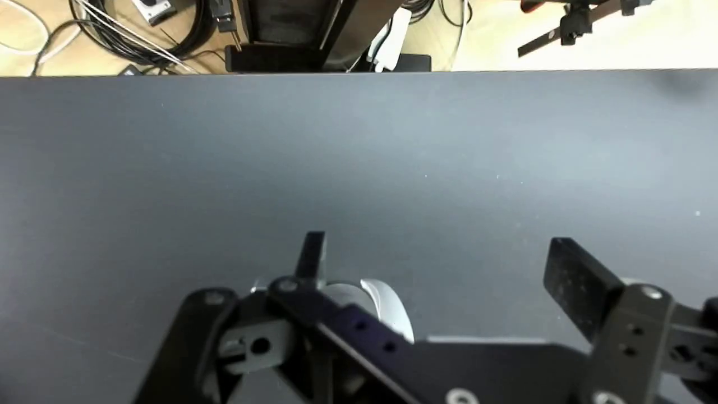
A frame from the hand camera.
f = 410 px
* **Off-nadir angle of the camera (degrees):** 13
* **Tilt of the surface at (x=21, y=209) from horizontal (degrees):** 0
